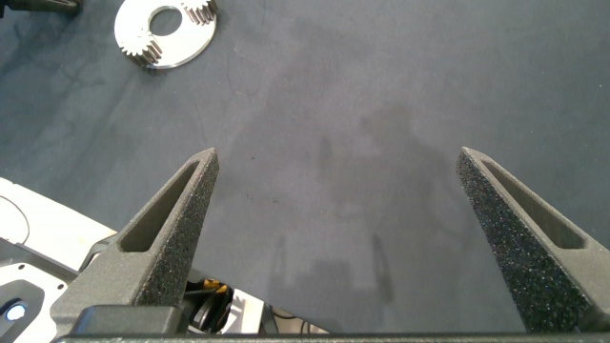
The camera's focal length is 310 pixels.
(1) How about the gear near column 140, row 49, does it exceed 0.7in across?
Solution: yes
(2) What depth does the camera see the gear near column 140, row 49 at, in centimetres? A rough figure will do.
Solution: Looks like 38cm.
